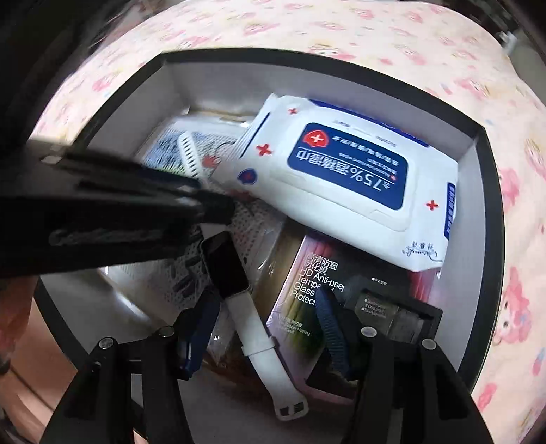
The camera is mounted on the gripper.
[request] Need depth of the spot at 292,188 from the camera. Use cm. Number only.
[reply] 13.5
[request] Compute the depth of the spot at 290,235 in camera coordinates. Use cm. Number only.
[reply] 14.4
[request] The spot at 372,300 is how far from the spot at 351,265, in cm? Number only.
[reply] 2.7
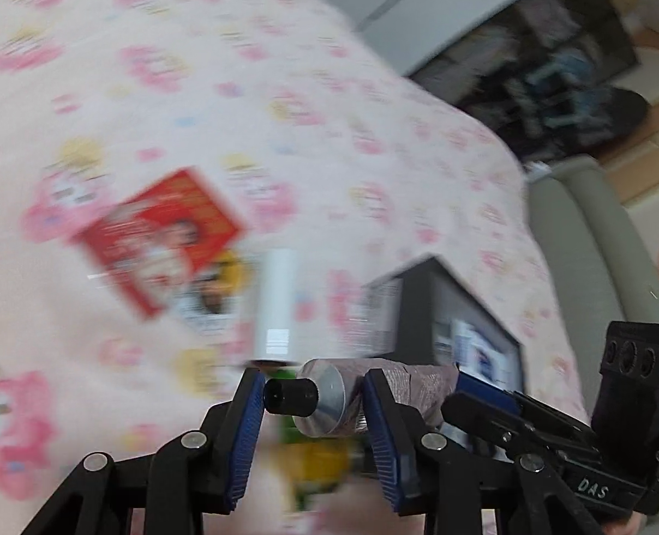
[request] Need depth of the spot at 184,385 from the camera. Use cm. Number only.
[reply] 21.6
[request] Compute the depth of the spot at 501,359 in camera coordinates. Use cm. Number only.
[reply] 46.7
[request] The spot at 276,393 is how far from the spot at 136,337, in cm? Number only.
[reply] 14.9
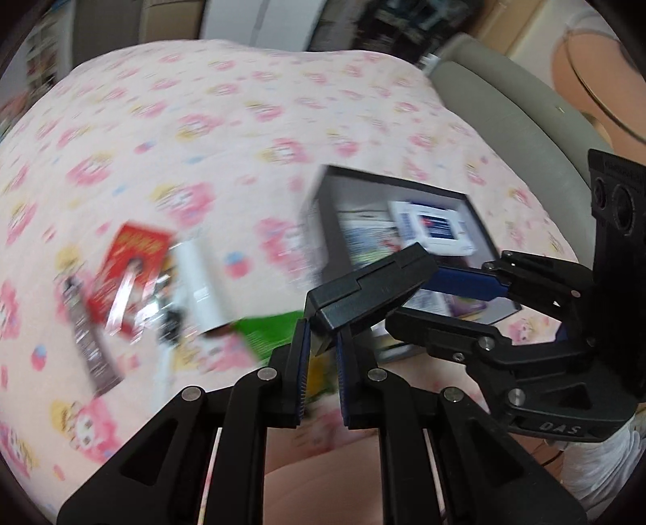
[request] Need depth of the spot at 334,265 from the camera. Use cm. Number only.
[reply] 25.4
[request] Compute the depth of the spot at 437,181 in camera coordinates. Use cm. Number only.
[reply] 53.9
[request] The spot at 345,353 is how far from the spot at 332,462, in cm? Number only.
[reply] 19.2
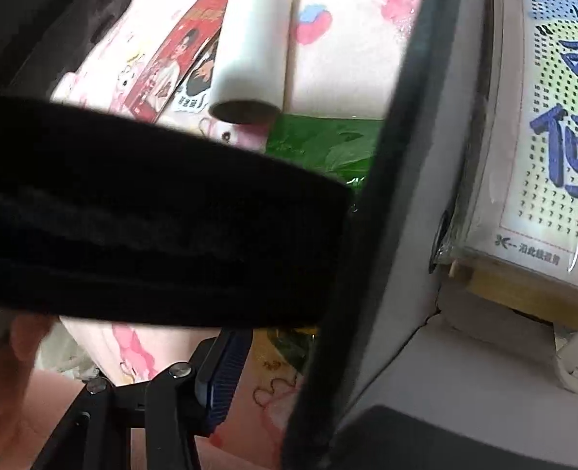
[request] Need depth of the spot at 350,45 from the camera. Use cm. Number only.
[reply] 13.3
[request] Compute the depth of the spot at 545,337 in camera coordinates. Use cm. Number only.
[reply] 8.0
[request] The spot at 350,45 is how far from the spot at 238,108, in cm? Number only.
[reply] 7.1
